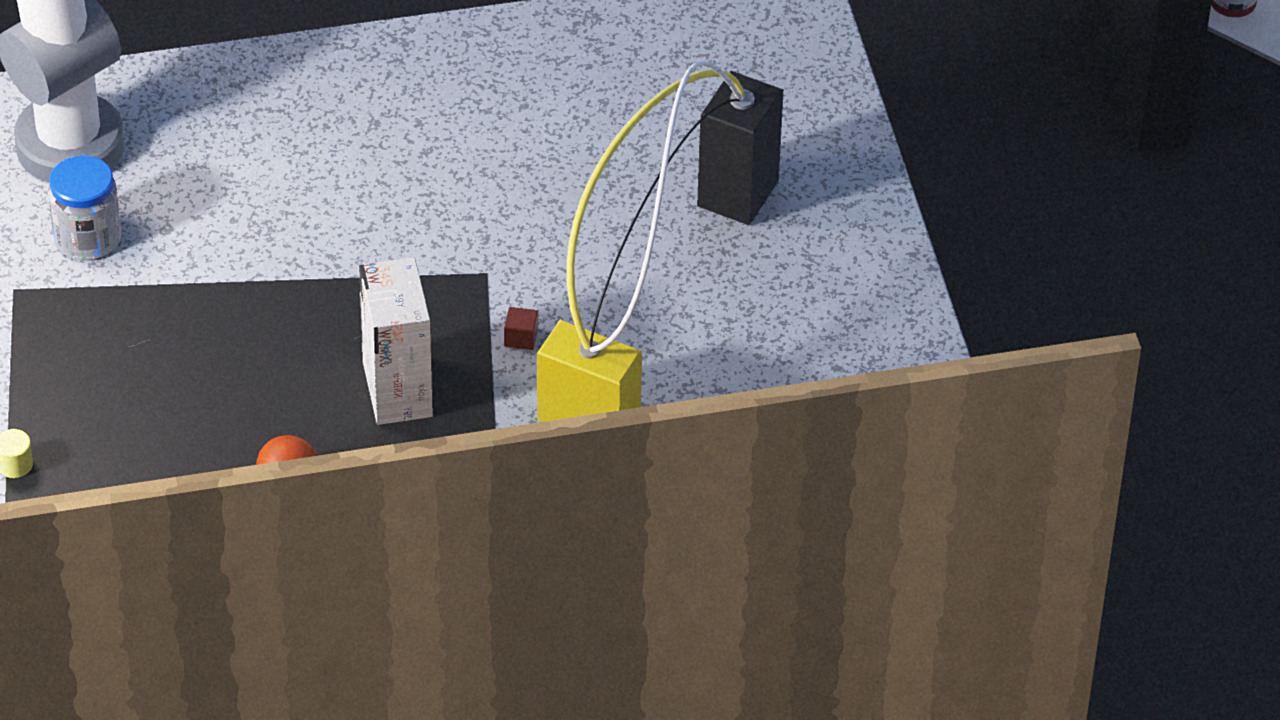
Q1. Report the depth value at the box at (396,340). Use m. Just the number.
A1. 4.98

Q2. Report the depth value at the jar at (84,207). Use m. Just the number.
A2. 5.17

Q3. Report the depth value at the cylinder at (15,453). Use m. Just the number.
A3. 5.00

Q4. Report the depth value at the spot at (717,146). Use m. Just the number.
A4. 5.22

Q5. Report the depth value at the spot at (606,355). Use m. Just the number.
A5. 5.00

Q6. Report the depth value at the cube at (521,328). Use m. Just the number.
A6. 5.14

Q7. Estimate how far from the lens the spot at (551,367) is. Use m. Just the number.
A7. 5.01

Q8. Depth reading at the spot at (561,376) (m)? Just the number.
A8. 5.02

